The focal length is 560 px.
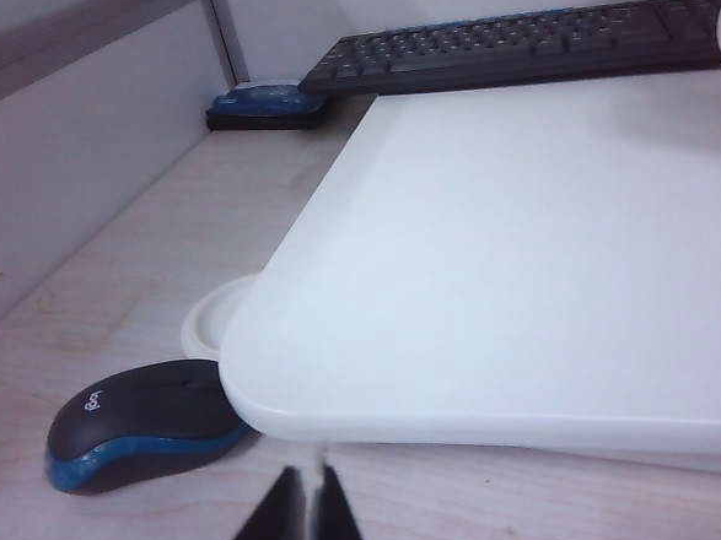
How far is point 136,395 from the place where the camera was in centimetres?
25.3

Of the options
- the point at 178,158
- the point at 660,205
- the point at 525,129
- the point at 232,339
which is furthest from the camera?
the point at 178,158

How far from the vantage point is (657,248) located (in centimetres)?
25.7

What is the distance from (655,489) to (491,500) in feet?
0.196

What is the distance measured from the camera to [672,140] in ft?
1.095

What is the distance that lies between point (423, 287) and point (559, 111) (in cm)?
20.9

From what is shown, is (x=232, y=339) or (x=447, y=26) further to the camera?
(x=447, y=26)

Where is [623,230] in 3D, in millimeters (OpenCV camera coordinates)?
(128, -20, 272)

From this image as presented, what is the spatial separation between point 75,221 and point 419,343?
0.352 metres

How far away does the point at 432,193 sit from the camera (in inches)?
13.04

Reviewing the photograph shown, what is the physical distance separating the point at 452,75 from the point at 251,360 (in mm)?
306

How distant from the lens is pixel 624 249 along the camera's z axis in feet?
0.854

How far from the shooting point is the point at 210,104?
622mm

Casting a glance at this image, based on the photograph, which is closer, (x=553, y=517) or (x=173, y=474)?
(x=553, y=517)

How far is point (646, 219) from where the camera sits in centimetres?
27.6

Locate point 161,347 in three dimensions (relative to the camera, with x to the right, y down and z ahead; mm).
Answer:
(-119, 46, 335)

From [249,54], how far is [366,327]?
0.496 m

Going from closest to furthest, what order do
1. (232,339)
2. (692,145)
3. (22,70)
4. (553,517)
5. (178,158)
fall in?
(553,517)
(232,339)
(692,145)
(22,70)
(178,158)

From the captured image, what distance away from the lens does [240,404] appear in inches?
8.90

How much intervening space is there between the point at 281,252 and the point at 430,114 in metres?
0.188

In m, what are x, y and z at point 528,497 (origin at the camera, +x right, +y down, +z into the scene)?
(0.064, 0.087, 0.215)

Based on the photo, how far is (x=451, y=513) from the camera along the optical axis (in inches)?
8.52
